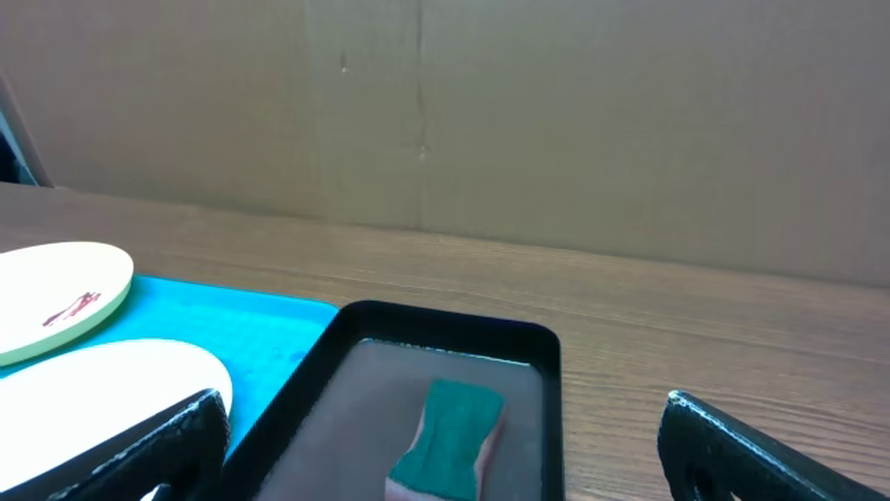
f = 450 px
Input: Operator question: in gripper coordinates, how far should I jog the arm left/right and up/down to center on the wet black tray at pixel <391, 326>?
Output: 46 mm left, 161 mm down.
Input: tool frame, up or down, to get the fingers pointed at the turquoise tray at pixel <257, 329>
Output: Down.
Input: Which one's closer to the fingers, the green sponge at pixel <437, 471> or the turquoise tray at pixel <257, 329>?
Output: The green sponge.
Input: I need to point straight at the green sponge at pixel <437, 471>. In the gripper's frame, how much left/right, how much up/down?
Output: 3 mm left, 153 mm down.
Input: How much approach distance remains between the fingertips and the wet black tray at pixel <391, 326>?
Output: Around 268 mm.
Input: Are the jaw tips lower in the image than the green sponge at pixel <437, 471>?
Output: No.
